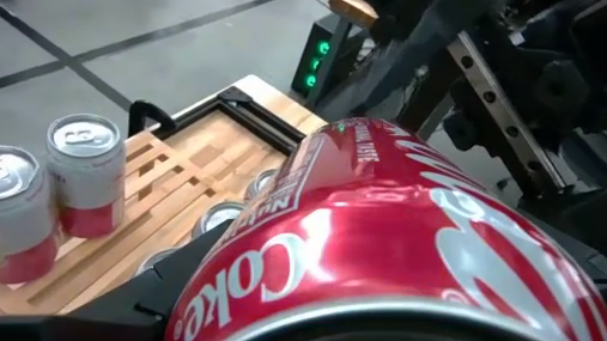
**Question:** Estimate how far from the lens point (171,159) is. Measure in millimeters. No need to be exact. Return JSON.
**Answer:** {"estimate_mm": 520}

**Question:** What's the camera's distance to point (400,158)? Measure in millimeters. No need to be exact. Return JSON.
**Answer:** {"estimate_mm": 85}

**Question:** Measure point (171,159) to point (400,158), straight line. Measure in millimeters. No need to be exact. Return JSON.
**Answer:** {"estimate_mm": 477}

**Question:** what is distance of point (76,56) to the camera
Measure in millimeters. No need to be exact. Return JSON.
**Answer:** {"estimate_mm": 2151}

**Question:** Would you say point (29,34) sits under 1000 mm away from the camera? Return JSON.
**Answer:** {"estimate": false}

